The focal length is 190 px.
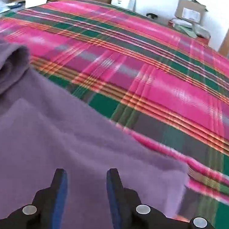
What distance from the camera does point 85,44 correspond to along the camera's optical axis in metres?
0.36

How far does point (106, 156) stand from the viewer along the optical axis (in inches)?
6.63

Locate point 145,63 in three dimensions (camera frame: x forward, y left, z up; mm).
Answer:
(350, -60, 96)

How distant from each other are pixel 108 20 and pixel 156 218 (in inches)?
20.64

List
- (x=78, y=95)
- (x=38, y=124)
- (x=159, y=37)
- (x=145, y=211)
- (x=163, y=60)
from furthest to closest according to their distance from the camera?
(x=159, y=37), (x=163, y=60), (x=78, y=95), (x=38, y=124), (x=145, y=211)

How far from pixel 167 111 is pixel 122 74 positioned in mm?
96

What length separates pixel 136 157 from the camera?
0.581ft

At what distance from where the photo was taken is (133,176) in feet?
0.52

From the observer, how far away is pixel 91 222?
123 millimetres

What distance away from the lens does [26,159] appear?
5.76 inches

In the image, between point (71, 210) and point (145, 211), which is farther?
point (71, 210)

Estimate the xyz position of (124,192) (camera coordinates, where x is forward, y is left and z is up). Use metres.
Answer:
(0.092, -0.006, -0.040)

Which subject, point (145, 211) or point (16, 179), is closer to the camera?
point (145, 211)

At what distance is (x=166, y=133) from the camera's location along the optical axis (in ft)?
0.78

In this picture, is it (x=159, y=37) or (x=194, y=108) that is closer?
(x=194, y=108)

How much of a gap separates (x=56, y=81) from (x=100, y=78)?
0.07m

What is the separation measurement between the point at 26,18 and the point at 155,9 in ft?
4.08

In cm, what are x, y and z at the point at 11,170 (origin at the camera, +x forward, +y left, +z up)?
(13.7, 8.6, -4.7)

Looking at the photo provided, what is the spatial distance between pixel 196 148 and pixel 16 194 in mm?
214

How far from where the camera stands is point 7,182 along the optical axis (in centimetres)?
13.0

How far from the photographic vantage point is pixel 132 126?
0.23 m

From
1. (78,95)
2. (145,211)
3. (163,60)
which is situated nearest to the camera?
(145,211)

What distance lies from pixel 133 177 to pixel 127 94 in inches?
5.61
